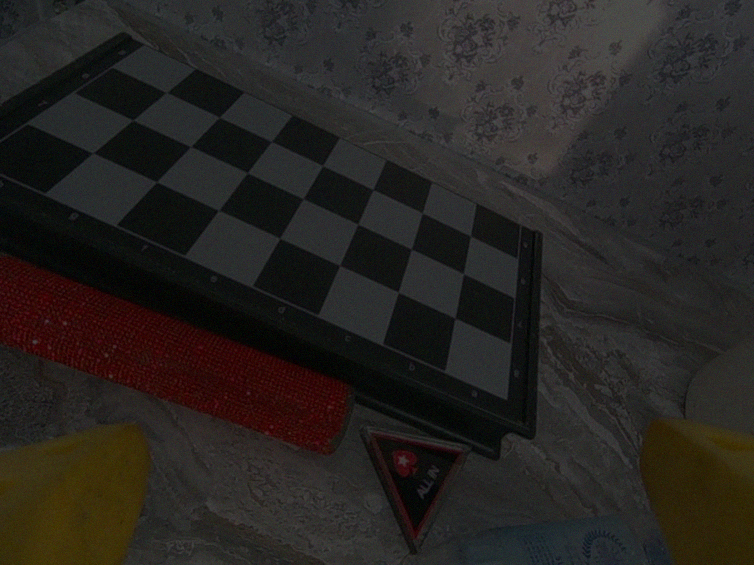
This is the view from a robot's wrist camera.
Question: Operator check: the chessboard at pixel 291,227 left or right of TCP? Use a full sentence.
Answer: Measured against the claw, the chessboard at pixel 291,227 lies left.

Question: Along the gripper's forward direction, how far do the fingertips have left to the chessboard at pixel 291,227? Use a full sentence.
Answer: Ignoring sideways offset, the chessboard at pixel 291,227 is ahead of the fingertips along the gripper's pointing direction by 8.5 in.

